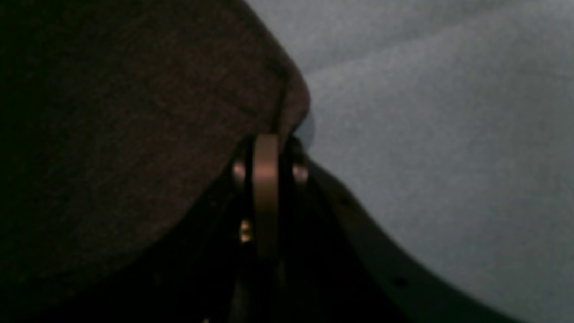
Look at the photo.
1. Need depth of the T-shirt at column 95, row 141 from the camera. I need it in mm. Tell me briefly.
That's 130mm.
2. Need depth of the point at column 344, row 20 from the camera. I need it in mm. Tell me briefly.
That's 130mm.
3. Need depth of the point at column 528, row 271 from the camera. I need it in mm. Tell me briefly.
That's 102mm.
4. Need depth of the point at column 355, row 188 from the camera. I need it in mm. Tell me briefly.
That's 114mm.
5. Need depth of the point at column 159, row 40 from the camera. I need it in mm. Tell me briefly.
That's 135mm.
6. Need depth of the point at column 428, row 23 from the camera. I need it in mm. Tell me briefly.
That's 125mm.
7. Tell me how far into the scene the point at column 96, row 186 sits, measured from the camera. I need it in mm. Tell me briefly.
Depth: 126mm.
